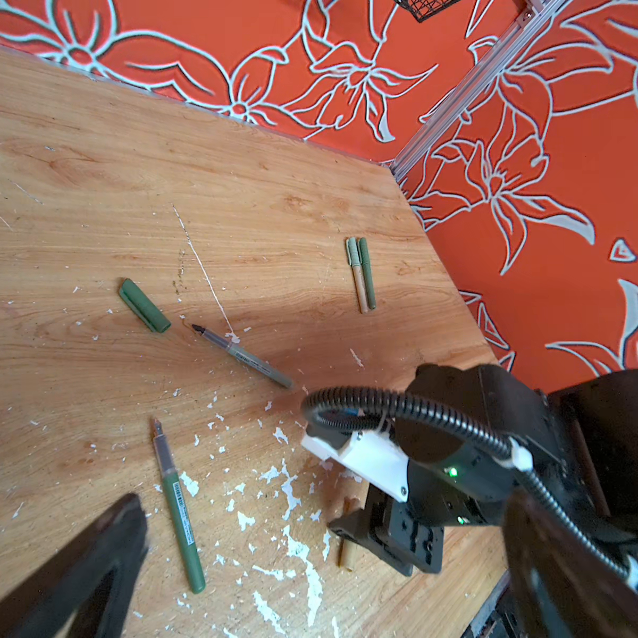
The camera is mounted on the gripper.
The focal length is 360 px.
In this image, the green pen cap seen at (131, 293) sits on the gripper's left.
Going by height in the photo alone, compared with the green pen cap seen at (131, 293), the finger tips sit lower.
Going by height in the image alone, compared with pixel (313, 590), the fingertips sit higher.
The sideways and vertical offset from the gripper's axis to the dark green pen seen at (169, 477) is 11 centimetres to the left and 15 centimetres down.
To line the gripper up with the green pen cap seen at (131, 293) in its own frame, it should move 17 centimetres to the left and 5 centimetres down.
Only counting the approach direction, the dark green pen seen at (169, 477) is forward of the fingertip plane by 13 centimetres.
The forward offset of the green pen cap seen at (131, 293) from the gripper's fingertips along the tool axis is 24 centimetres.
